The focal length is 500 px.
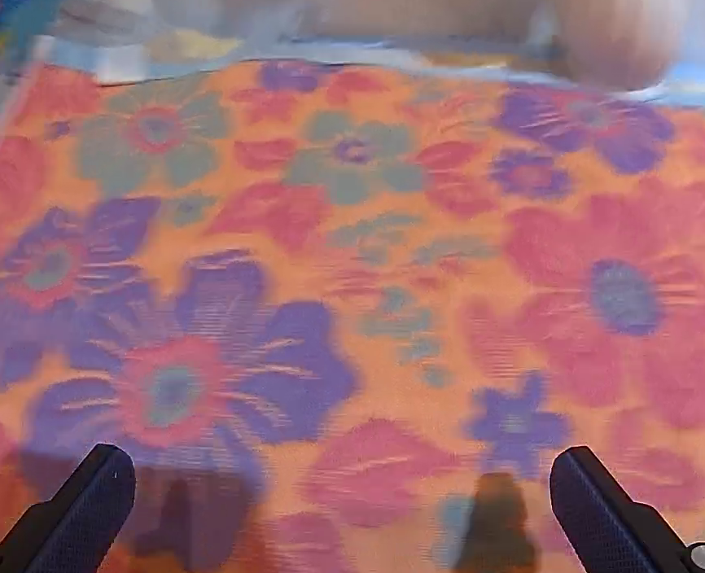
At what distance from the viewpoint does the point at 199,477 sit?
0.437 feet

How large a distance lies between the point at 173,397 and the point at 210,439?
2.1 centimetres

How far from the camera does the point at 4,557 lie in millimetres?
59

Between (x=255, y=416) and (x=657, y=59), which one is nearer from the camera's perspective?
(x=255, y=416)

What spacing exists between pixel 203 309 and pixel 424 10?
30.9 cm

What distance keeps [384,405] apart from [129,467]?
0.076 metres

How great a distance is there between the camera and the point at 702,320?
156mm

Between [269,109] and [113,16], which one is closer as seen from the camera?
[269,109]

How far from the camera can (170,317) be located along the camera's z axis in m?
0.173

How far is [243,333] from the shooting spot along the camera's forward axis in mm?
167

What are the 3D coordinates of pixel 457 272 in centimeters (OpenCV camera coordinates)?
(3.8, -0.5, 18.0)

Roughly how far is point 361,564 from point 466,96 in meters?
0.242

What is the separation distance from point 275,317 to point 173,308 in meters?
0.040

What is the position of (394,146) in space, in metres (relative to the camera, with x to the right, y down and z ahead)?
(0.020, -0.067, 0.235)

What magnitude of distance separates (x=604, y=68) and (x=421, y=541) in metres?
0.285

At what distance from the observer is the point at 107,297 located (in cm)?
18.2

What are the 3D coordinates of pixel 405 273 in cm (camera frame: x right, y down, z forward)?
(1.9, -0.5, 18.1)

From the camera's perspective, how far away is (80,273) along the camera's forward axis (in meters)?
0.193

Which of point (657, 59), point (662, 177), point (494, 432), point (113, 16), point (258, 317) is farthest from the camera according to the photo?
point (113, 16)

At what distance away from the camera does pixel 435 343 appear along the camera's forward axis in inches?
6.31

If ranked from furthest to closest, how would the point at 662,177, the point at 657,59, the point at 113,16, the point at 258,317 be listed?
the point at 113,16 → the point at 657,59 → the point at 662,177 → the point at 258,317

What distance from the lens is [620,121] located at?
0.808 ft

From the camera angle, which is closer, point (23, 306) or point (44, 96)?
point (23, 306)
